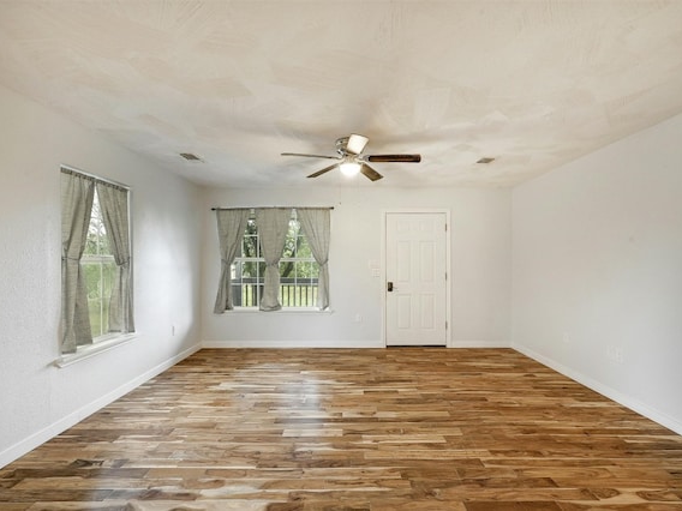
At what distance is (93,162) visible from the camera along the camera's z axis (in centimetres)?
282

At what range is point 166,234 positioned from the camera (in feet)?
13.1

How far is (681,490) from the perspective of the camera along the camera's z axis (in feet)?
6.18

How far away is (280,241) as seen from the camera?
191 inches

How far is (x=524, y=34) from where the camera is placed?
5.19 feet

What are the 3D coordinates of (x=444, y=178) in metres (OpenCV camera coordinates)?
(1.42, -1.06, 4.41)

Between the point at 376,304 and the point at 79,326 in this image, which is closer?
the point at 79,326

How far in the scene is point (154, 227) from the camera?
376cm

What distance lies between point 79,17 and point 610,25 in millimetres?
2473

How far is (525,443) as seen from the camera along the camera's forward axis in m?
2.35

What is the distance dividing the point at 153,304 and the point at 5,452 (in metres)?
1.80

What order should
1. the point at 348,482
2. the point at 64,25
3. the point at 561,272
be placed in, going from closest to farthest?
1. the point at 64,25
2. the point at 348,482
3. the point at 561,272

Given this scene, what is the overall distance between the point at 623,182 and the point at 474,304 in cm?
248

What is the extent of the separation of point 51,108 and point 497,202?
5261mm

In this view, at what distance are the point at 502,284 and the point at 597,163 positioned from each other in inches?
85.8

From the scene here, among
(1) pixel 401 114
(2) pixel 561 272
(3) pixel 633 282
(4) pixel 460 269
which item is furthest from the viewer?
(4) pixel 460 269

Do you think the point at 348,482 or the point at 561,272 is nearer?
the point at 348,482

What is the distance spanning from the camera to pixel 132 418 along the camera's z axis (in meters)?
2.73

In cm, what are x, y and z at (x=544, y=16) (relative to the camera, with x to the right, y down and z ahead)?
(93, -110, 147)

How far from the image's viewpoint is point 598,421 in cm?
266

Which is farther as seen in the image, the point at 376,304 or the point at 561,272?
the point at 376,304

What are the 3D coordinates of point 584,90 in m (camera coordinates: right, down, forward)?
(1.58, -1.07, 2.09)

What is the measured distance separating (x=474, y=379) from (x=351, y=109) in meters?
3.10
